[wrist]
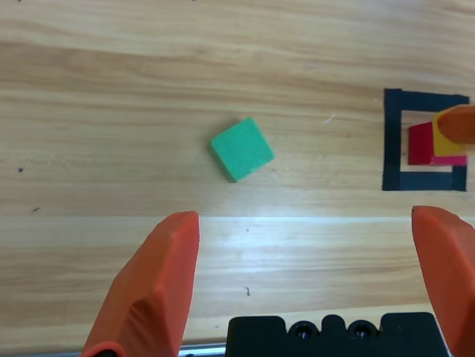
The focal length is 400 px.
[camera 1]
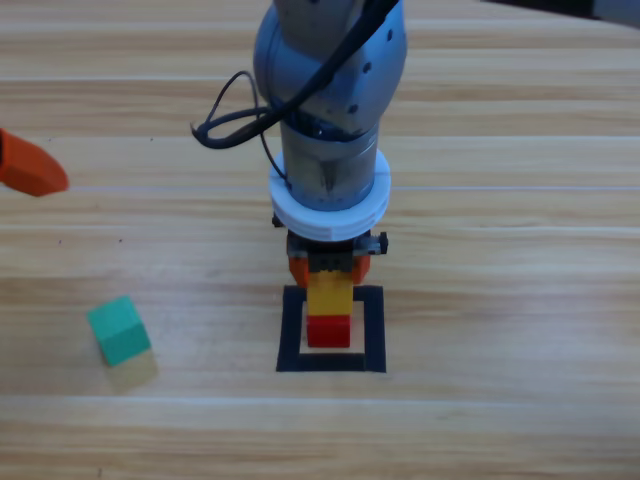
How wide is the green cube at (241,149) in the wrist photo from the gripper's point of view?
0.044 m

